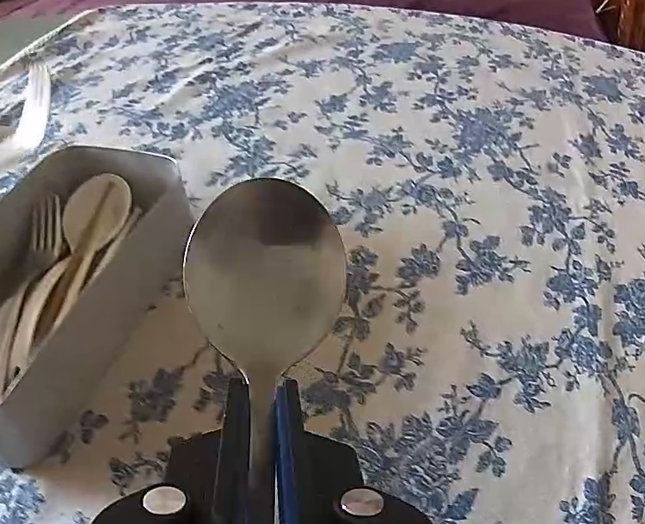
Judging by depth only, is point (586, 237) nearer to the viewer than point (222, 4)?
yes
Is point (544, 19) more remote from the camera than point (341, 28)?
yes
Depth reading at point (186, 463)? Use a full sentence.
The depth of point (186, 463) is 89mm.
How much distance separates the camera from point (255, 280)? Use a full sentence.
The estimated depth of point (255, 280) from the camera is 135mm.
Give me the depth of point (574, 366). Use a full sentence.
Point (574, 366) is at a depth of 267mm.
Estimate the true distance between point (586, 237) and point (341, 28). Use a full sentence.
The vector from point (586, 237) to point (341, 28) has a length of 404mm.
